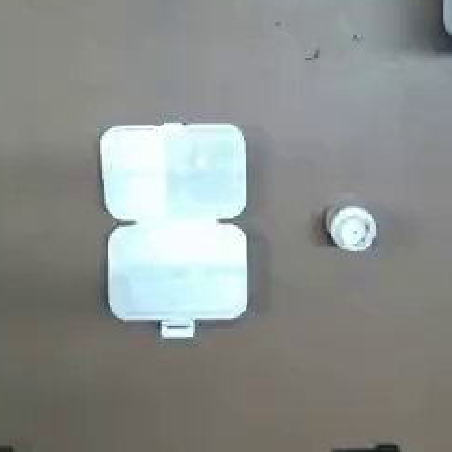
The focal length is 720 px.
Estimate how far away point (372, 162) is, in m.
0.571
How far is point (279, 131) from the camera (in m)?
0.568
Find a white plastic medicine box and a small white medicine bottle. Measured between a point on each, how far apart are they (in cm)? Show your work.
White plastic medicine box: at (173, 224), depth ≈ 56.8 cm
Small white medicine bottle: at (354, 229), depth ≈ 54.0 cm
Gap across the image ≈ 13.7 cm
Depth gap = 56.8 − 54.0 = 2.8 cm
Straight-line distance = √(gap across the image² + depth gap²) = √(13.7² + 2.8²) = 14.0 cm
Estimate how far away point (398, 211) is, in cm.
57.8
